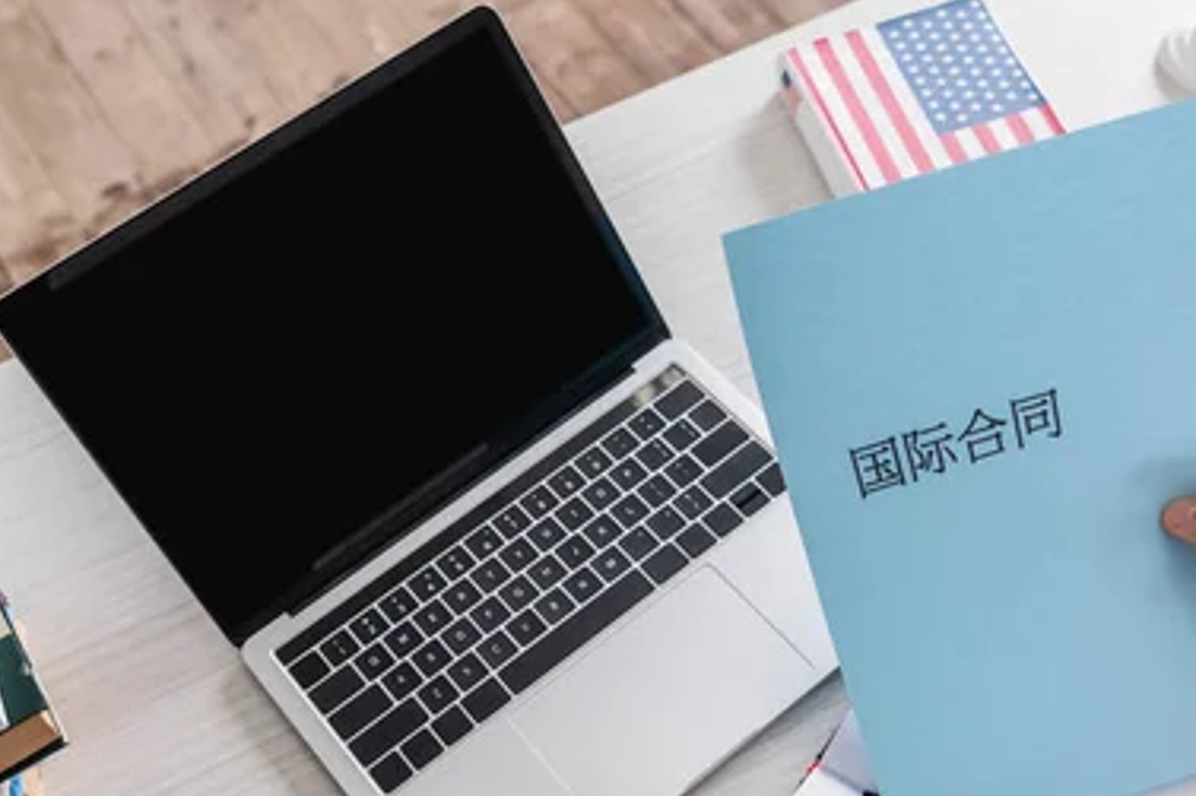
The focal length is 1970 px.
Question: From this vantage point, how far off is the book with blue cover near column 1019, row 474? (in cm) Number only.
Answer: 86.0

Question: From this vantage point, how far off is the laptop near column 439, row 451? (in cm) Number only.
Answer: 101.1

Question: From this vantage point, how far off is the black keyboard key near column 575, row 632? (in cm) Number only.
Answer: 99.1

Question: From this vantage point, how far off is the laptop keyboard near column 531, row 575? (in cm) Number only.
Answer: 100.4

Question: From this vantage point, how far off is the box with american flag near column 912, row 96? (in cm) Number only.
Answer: 109.8

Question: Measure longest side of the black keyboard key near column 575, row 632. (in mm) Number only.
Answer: 87

